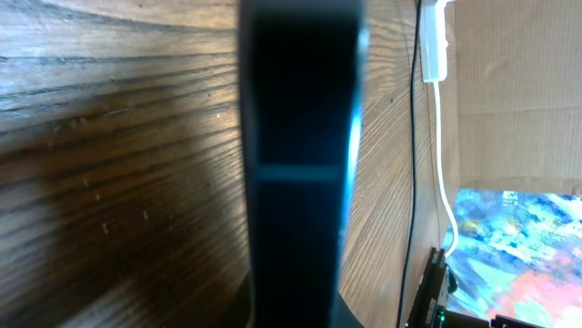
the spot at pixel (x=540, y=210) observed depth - 29.8 inches
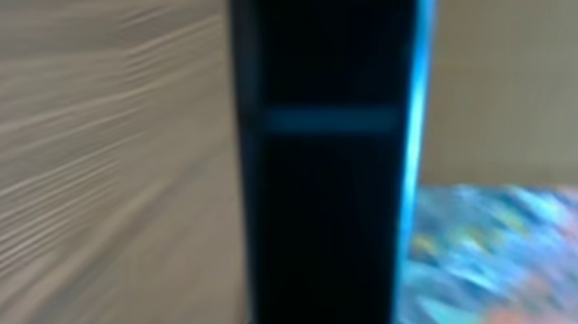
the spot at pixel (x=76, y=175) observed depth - 8.9 inches
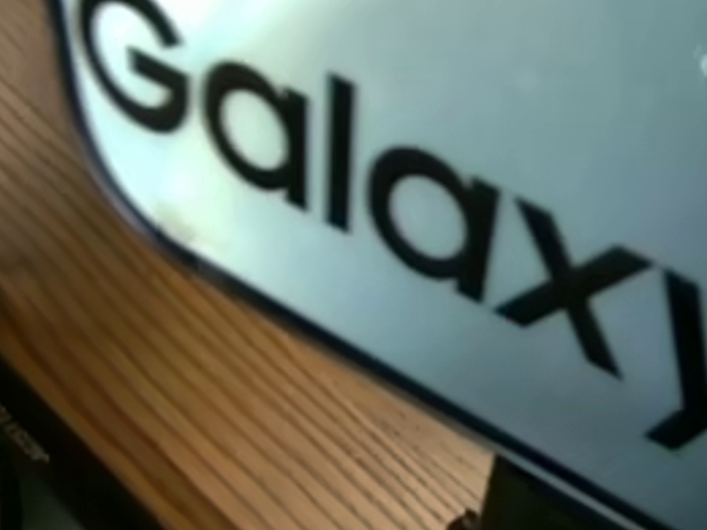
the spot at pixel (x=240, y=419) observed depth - 12.0 inches
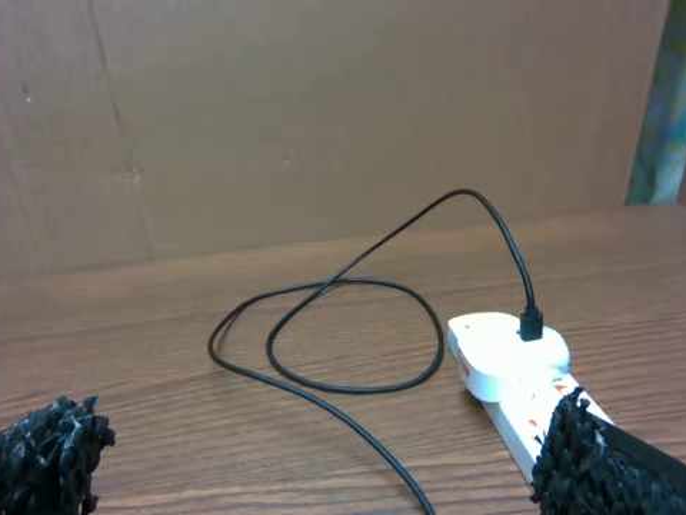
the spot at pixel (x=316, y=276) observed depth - 21.3 inches
